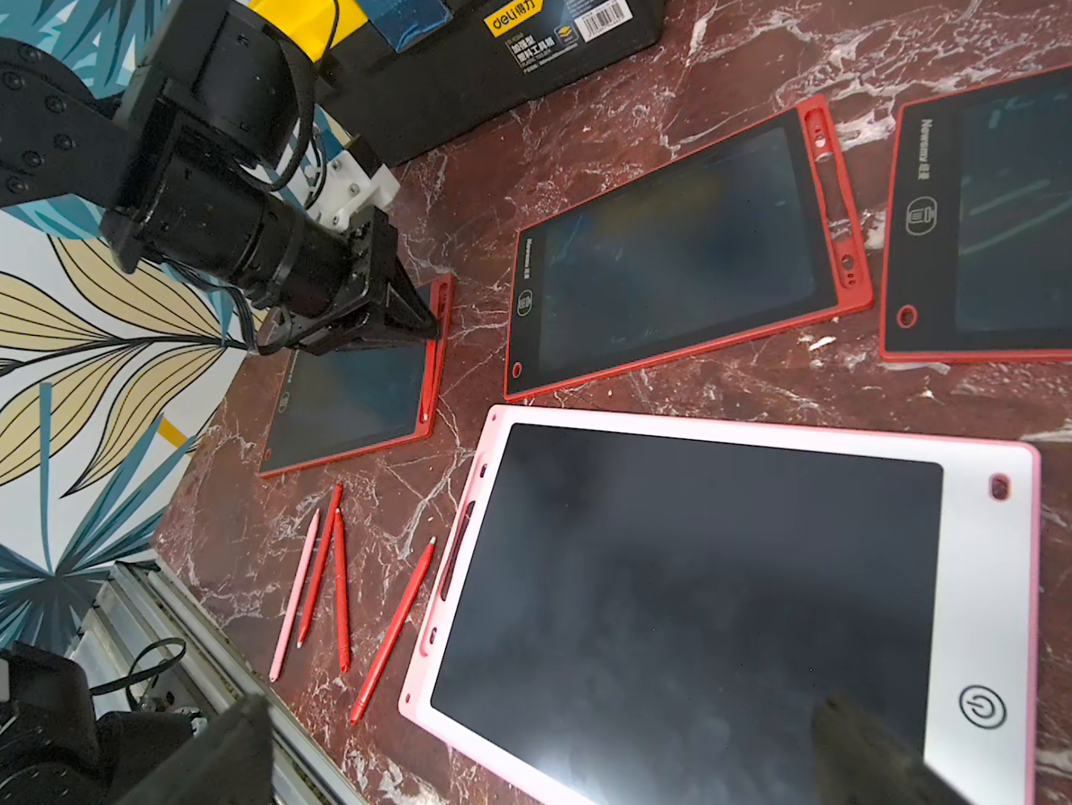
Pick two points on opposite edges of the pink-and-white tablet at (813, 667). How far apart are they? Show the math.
Actual span ≈ 29.1 cm
Endpoints: (417, 639), (1033, 683)
Span in pixels = √((1033 − 417)² + (683 − 639)²) = 618 px
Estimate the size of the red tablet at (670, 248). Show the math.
Actual span ≈ 22.5 cm
Endpoints: (510, 292), (851, 199)
Span in pixels = √((851 − 510)² + (292 − 199)²) = 353 px
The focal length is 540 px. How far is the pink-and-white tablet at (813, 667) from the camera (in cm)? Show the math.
Depth = focal length × actual span ÷ span in pixels = 540 × 29.1 ÷ 618 = 25.4 cm
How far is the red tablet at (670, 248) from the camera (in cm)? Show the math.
Depth = focal length × actual span ÷ span in pixels = 540 × 22.5 ÷ 353 = 34.4 cm
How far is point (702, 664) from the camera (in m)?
0.246
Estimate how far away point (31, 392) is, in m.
0.547
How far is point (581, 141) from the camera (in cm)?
44.3
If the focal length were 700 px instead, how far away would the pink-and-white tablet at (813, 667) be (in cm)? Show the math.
Depth = focal length × actual span ÷ span in pixels = 700 × 29.1 ÷ 618 = 33.0 cm
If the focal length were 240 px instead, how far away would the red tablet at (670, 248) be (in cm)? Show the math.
Depth = focal length × actual span ÷ span in pixels = 240 × 22.5 ÷ 353 = 15.3 cm
